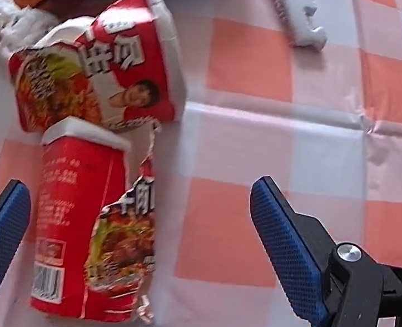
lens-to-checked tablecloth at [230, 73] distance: 8.2 in
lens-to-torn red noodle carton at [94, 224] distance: 5.4 in
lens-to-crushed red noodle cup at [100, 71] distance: 5.8 in
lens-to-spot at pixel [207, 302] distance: 6.8 in
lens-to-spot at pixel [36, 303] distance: 5.0 in
